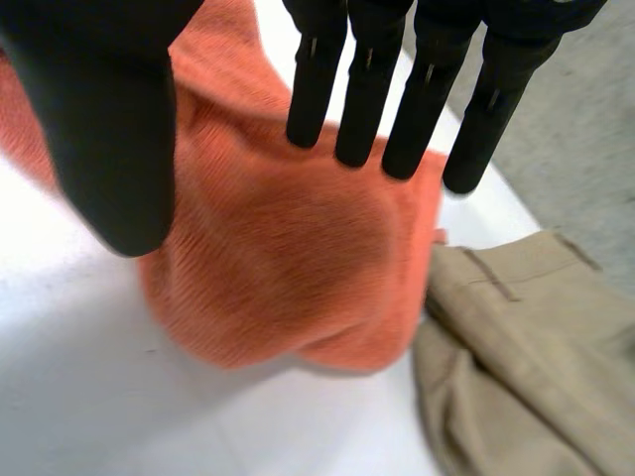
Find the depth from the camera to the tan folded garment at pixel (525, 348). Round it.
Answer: roughly 0.21 m
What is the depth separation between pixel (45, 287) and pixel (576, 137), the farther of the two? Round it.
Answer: roughly 0.36 m
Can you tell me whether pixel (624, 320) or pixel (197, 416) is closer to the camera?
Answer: pixel (197, 416)
